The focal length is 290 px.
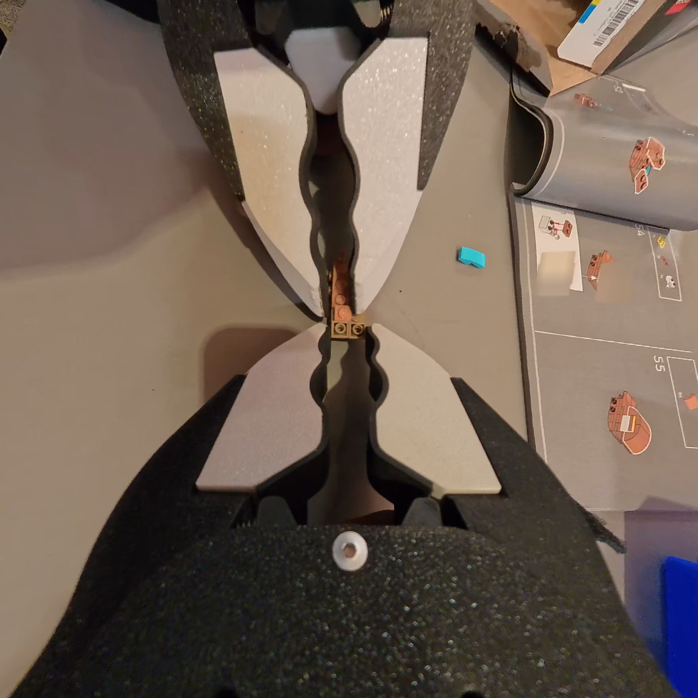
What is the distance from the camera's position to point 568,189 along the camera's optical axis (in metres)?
0.176

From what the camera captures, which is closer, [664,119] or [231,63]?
[231,63]

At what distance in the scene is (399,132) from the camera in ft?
0.324

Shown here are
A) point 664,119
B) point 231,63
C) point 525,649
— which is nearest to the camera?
point 525,649

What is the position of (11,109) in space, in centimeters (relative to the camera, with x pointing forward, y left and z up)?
(14.8, 17.1, 12.1)

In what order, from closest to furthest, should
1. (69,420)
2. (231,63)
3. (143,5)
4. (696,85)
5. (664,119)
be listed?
(231,63), (69,420), (143,5), (664,119), (696,85)

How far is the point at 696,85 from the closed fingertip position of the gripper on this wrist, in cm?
41.1

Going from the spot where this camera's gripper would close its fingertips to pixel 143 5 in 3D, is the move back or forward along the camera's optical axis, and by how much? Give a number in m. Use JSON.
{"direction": "forward", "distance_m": 0.026}

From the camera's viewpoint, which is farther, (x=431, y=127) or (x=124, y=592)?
(x=431, y=127)

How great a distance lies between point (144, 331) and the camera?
0.136 m

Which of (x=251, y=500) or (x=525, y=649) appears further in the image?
(x=251, y=500)

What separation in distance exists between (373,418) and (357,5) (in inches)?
4.66

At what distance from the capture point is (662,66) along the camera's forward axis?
0.866ft

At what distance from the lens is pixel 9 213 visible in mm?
137

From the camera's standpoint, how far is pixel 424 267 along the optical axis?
0.171 metres

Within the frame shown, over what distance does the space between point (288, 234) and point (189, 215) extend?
76 mm

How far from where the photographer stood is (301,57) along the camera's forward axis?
10.4 cm

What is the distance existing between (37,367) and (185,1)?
143 millimetres

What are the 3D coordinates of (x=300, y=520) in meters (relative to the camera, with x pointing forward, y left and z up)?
(0.128, 0.021, -0.075)

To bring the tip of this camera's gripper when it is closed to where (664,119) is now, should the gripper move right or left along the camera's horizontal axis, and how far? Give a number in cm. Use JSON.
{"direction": "right", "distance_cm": 23.5}

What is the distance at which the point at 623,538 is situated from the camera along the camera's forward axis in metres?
0.153

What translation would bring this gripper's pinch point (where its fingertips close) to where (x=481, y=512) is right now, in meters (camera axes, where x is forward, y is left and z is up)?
(-0.085, -0.027, -0.043)

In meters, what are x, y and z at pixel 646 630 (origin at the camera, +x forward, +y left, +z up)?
(0.144, -0.146, -0.138)

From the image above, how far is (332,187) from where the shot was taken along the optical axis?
0.172 m

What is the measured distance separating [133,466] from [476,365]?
0.171 m

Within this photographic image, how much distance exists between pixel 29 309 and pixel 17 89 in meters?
0.122

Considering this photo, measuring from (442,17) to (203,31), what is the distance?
0.233ft
